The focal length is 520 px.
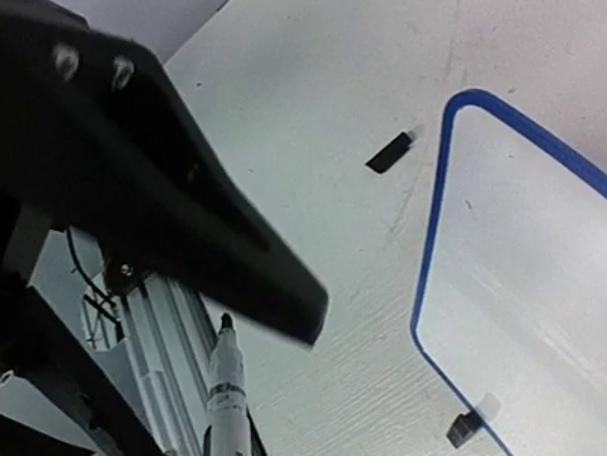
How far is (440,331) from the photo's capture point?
307mm

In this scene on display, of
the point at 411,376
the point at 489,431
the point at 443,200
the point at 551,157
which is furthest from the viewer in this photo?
the point at 411,376

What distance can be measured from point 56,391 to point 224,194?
0.266ft

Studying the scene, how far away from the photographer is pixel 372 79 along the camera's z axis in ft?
1.497

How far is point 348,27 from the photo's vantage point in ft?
1.599

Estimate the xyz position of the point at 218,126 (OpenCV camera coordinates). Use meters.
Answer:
(-0.090, -0.109, 0.544)

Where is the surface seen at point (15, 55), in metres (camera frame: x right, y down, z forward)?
(-0.041, -0.026, 0.065)

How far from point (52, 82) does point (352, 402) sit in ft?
1.176

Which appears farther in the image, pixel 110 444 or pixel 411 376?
pixel 411 376

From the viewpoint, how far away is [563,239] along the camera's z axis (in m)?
0.184

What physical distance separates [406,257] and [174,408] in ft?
0.827

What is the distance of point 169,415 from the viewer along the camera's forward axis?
45.4 cm

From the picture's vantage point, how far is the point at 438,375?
356 mm

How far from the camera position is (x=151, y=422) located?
45.9 centimetres

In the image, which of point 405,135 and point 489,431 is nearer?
point 489,431

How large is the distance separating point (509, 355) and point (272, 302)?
210 millimetres

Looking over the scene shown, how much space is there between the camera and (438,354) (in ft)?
1.057

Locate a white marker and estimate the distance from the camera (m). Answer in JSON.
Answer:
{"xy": [227, 444], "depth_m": 0.096}
